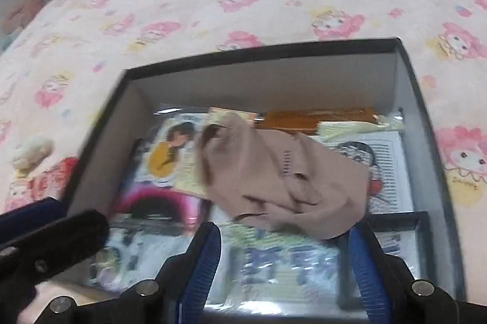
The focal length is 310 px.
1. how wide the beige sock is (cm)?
I'd say 9 centimeters.
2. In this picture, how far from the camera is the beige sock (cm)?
Looks like 24 centimeters.
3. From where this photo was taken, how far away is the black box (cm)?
That's 19 centimeters.
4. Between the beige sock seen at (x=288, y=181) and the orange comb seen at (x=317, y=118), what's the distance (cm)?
approx 10 centimeters
